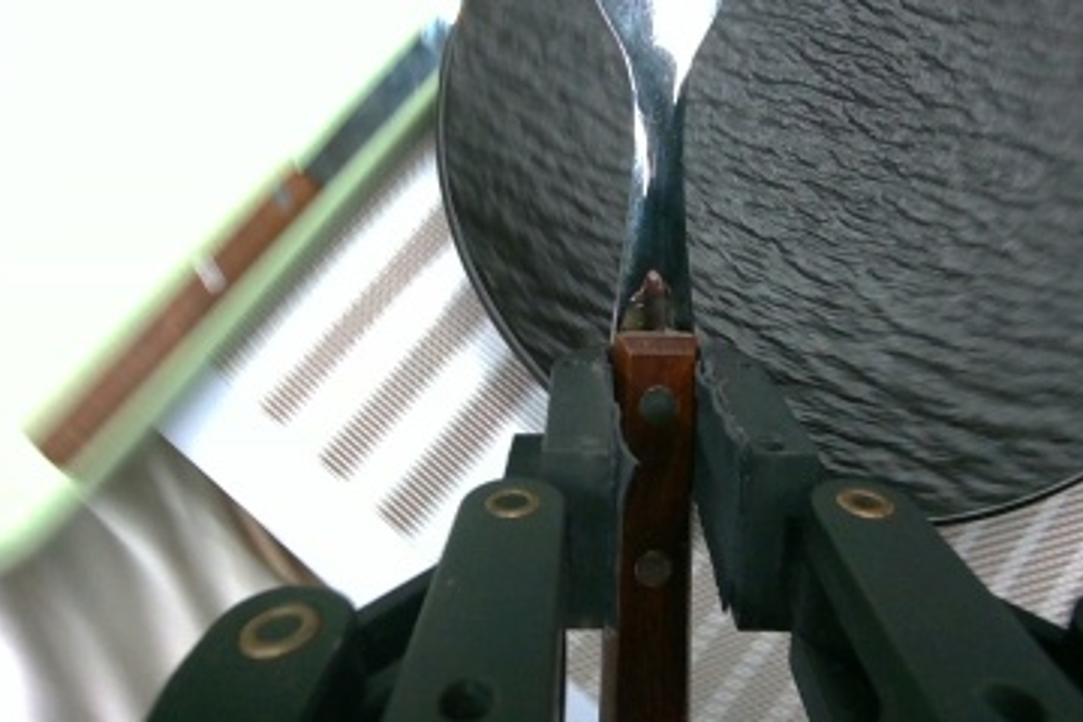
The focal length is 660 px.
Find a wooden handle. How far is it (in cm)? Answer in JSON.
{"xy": [103, 395], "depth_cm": 17.2}
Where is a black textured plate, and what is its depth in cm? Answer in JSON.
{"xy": [958, 157], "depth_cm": 17.5}
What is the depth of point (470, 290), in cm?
18.3
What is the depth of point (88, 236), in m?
0.187
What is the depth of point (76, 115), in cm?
19.4
